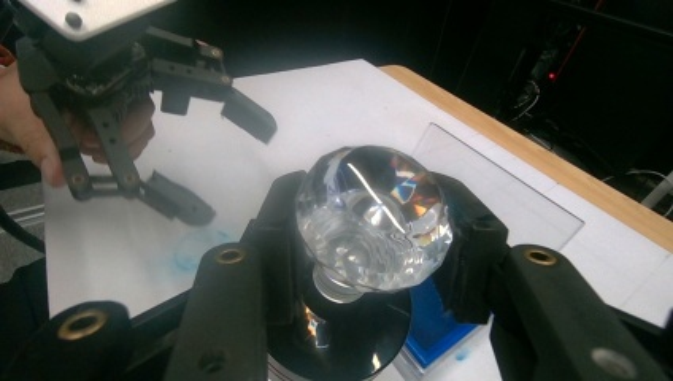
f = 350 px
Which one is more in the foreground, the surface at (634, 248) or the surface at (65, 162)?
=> The surface at (65, 162)
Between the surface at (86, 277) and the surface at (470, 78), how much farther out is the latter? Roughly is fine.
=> 1219 mm
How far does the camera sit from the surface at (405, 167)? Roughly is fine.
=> 88 mm
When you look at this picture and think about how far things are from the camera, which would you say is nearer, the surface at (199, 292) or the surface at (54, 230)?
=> The surface at (199, 292)
